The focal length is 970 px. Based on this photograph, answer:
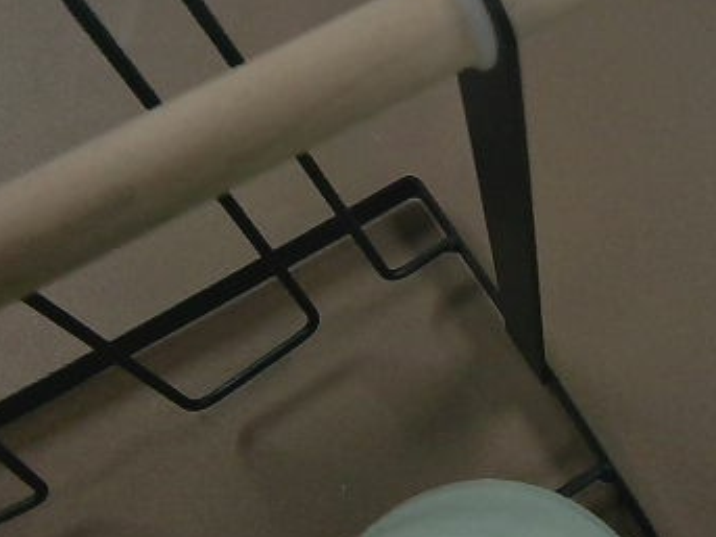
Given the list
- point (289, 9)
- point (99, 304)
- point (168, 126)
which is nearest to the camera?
point (168, 126)

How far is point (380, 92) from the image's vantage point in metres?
0.127

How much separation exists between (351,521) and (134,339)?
3.42 inches

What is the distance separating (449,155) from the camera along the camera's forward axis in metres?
0.317

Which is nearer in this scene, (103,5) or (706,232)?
(706,232)

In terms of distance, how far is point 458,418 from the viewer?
0.283m

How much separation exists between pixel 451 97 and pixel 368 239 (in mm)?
59

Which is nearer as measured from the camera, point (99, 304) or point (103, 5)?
point (99, 304)

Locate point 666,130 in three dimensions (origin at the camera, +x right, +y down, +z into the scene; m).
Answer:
(0.101, -0.045, 0.307)

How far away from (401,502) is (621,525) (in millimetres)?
60

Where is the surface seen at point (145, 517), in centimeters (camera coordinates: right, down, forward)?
(-5.9, 7.0, 28.9)

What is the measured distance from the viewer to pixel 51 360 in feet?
1.022

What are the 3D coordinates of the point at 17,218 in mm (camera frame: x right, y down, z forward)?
(-42, -6, 125)

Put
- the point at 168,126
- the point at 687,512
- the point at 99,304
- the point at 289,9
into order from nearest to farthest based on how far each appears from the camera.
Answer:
1. the point at 168,126
2. the point at 687,512
3. the point at 99,304
4. the point at 289,9

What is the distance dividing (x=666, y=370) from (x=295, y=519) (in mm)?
114

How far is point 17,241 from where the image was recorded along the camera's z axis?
0.125m

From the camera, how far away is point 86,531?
0.952 feet

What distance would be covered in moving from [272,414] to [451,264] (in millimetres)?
70

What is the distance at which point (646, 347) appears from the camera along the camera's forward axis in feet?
0.927

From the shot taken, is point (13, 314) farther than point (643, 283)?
Yes

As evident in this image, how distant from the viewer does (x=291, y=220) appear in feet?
1.041

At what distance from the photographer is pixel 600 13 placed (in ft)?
1.075

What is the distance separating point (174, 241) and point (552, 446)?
13.5cm
